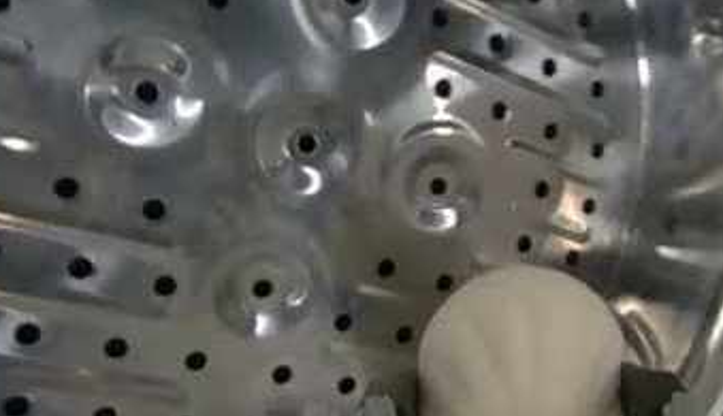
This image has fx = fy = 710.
What's the depth of the holed tray seen at <231, 139> in this frame?

24.4 centimeters

From the camera, how far is point <487, 126>?

26.6 centimeters

How far into the scene is point <696, 22>, counting from the camera?

23.6 centimeters

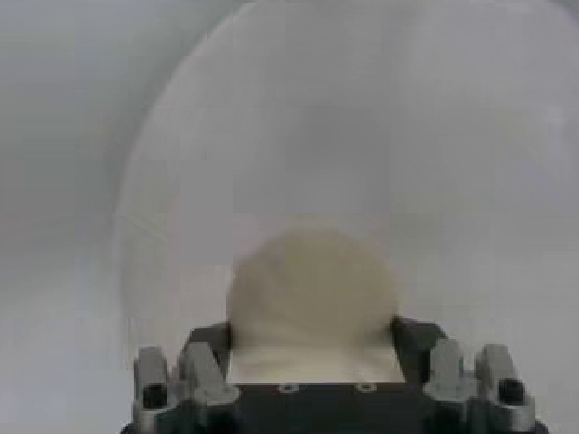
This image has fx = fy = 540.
What's the depth of the plate seen at <450, 112> in this frame?

29.1 centimeters

From the camera, how far is point <397, 35>?

28.1 centimeters

How far into the scene is point <259, 46>, counting from the camera?

27.2 centimeters

